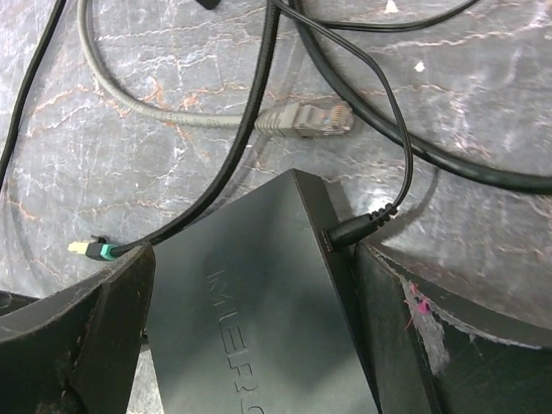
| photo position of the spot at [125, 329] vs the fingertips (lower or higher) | Lower. |
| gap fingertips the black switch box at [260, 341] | 31 mm. |
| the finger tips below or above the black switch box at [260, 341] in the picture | Above. |
